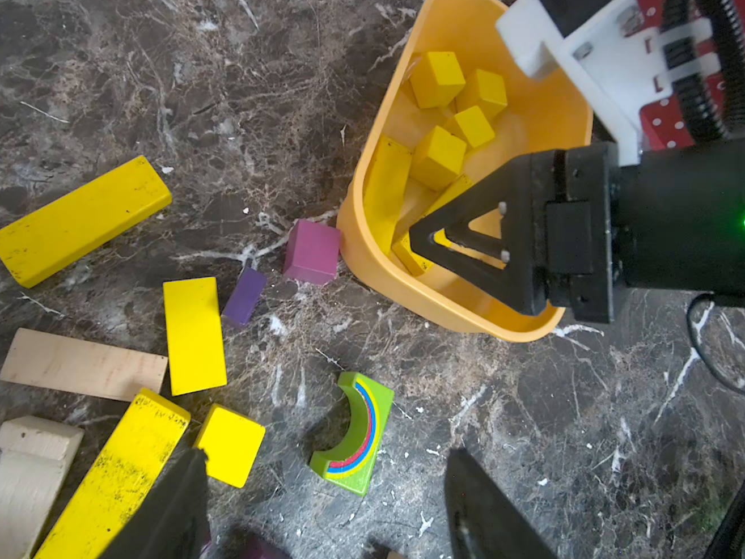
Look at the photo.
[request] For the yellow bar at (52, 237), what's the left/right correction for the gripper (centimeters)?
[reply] Left 14.9 cm
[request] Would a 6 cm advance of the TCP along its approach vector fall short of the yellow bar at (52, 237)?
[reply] Yes
